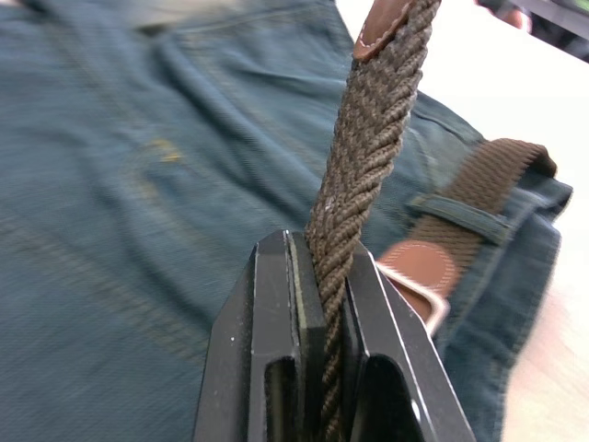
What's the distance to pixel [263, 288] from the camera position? The depth is 6.4 centimeters.
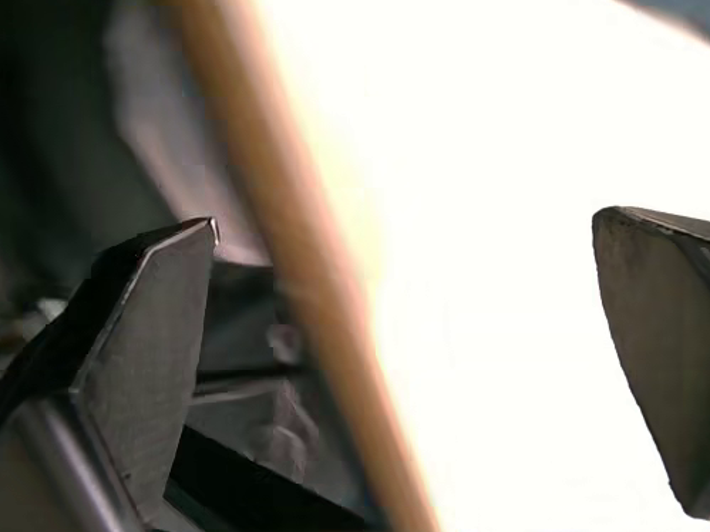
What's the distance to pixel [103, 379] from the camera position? The depth is 6.3 centimeters.
